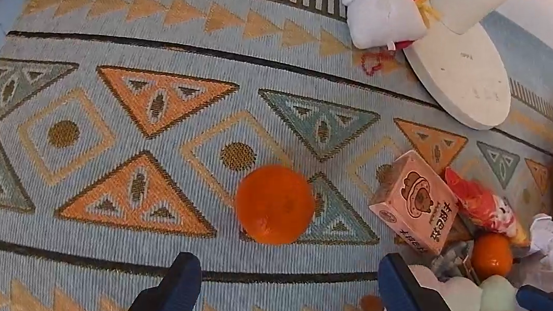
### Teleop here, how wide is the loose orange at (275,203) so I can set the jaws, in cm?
3.9

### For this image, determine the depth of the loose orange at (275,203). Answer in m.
0.142

